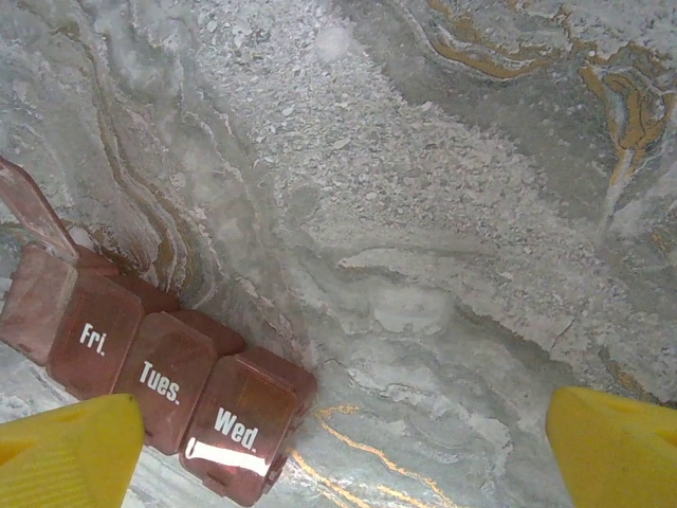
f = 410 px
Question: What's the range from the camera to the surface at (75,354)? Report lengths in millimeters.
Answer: 135

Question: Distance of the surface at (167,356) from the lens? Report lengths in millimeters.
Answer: 126

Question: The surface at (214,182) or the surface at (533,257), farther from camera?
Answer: surface at (214,182)

